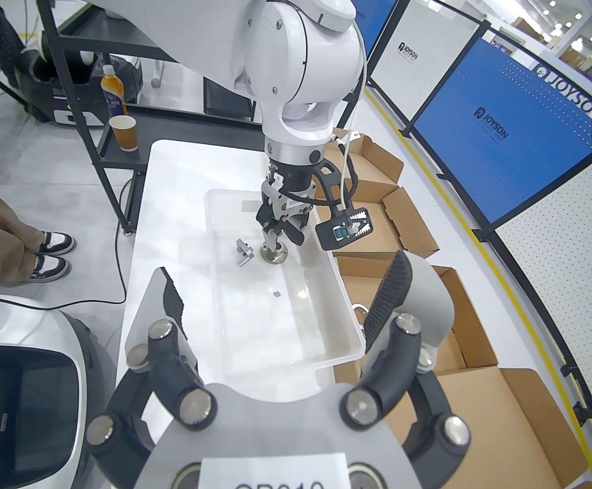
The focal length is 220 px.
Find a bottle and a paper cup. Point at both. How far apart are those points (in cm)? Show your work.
Bottle: at (112, 85), depth ≈ 64.1 cm
Paper cup: at (124, 124), depth ≈ 65.5 cm
Offset across the image ≈ 12.9 cm
Depth offset = 65.5 − 64.1 = 1.4 cm
Straight-line distance = √(offset across the image² + depth offset²) = √(12.9² + 1.4²) = 13.0 cm
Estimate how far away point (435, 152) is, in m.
2.142
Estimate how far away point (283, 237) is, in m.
0.455
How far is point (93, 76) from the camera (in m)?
1.048
